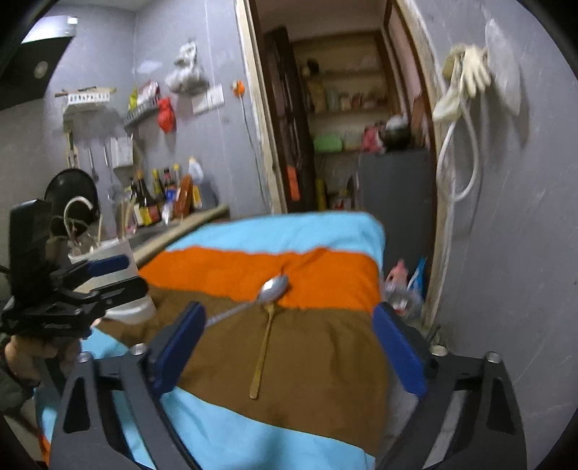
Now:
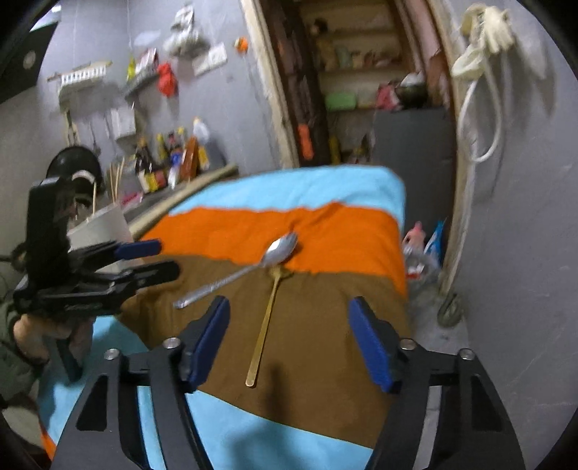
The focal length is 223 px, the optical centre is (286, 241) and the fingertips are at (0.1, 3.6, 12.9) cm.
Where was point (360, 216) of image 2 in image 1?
[343, 259]
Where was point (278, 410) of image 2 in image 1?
[279, 417]
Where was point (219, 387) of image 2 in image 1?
[225, 399]
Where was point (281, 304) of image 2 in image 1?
[276, 334]
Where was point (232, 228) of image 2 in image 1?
[228, 268]
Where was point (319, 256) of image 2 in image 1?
[307, 295]
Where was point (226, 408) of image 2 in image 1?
[233, 416]
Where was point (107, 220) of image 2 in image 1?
[117, 253]
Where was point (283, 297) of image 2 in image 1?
[278, 328]
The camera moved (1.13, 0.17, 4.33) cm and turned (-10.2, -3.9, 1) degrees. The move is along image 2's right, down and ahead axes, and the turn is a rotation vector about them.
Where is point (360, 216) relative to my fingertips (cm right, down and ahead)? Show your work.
In image 1: (343, 259)
Lens distortion: small
Corrected for the turn = (343, 259) rotated by (10.2, 3.9, -1) degrees = (360, 218)
Parallax in y = 218 - 216 = 2 px, too small to triangulate
Estimated depth ~ 31.6 cm
Right of the camera ~ 10.9 cm
Down from the camera ~ -3.7 cm
Offset = (right, down, depth) - fingertips = (10.9, -3.7, 31.6) - (0.1, 3.6, 12.9) = (10.8, -7.3, 18.7) cm
Would the fingertips close on that exact spot? no
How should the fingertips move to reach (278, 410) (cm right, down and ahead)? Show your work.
In image 1: (279, 417)
Lens distortion: too large to triangulate
Estimated depth ~ 11.7 cm
Right of the camera ~ -0.6 cm
Down from the camera ~ 11.3 cm
Offset = (right, down, depth) - fingertips = (-0.6, 11.3, 11.7) - (0.1, 3.6, 12.9) = (-0.7, 7.7, -1.2) cm
Would the fingertips close on that exact spot? no
